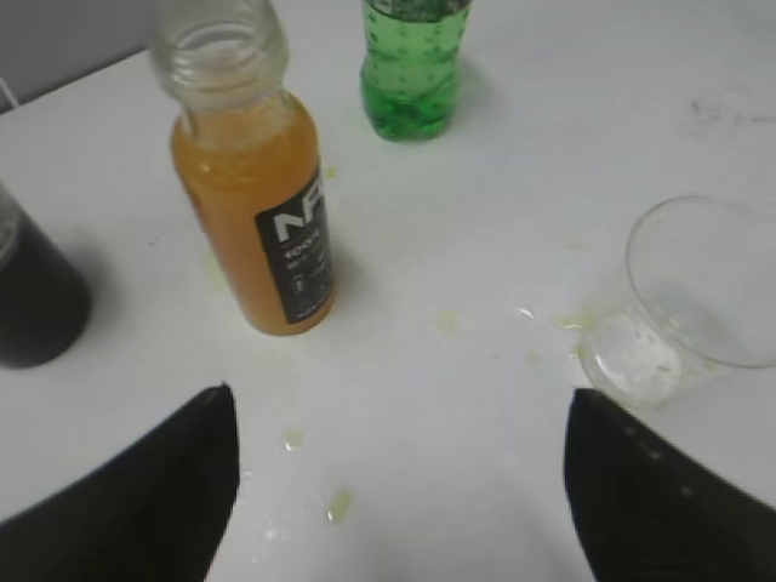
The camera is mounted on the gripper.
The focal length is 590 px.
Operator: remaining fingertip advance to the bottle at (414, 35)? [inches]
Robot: 9.2 in
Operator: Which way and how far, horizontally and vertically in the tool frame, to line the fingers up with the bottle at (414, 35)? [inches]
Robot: right: 0.4 in / up: 3.1 in
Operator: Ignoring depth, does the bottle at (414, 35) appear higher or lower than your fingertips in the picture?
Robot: higher
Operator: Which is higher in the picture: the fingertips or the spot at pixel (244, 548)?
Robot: the fingertips
